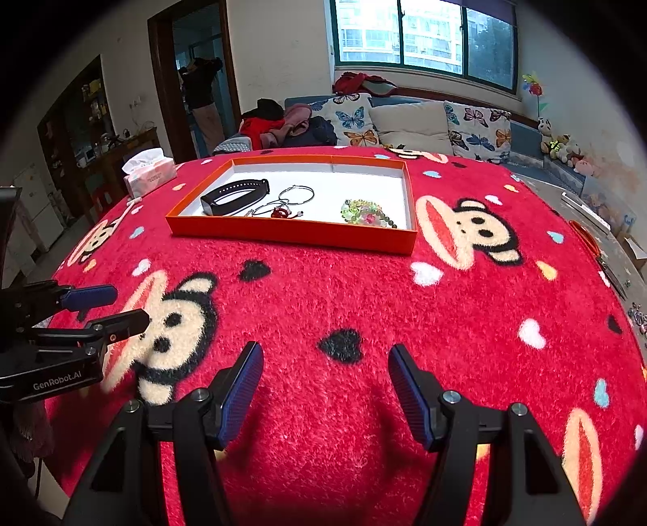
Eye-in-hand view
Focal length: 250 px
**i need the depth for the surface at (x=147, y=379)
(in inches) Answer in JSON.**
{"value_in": 5.9}

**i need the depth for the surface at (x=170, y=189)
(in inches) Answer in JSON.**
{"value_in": 16.7}

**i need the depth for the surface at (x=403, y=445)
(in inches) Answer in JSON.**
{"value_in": 4.6}

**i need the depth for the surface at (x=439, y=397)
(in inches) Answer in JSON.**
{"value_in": 2.9}

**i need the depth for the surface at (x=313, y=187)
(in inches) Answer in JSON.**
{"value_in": 13.5}

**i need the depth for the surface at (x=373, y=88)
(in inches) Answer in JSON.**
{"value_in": 58.0}

